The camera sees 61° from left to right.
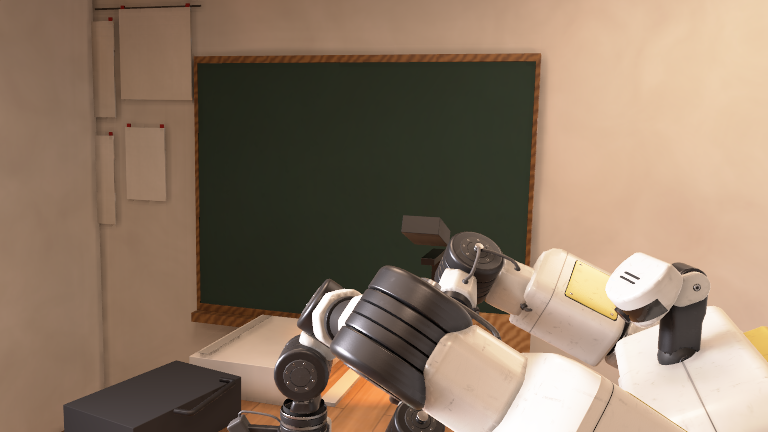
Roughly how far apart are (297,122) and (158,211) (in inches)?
39.56

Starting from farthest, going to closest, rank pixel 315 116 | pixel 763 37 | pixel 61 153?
pixel 61 153
pixel 315 116
pixel 763 37

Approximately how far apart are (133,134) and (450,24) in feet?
5.992

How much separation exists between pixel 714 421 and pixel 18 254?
329.9cm

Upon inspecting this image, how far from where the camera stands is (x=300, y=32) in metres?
3.251

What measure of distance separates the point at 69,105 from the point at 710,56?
3133 millimetres

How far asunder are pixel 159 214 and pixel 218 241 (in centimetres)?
43.5

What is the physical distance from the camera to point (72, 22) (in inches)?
135.23

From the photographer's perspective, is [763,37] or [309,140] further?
[309,140]

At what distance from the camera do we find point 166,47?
3.453 meters

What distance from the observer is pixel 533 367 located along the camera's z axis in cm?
55.3

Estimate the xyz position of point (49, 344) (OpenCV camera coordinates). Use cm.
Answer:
(-175.8, 67.5, 341.4)

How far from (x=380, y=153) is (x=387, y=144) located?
0.056 metres

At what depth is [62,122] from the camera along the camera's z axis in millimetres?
3409

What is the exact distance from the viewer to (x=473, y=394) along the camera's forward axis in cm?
54.7

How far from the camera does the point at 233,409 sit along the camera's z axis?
6.642 feet

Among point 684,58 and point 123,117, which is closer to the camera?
point 684,58

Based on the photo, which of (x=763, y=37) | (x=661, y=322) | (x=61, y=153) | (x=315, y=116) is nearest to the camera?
(x=661, y=322)

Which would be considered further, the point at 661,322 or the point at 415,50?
the point at 415,50

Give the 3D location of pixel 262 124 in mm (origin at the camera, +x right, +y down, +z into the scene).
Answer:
(-613, -462, 3280)

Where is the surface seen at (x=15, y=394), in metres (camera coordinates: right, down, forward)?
(-1.826, 0.885, 3.220)

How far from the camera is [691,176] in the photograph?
111.37 inches

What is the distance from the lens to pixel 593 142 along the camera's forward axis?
292.5 cm
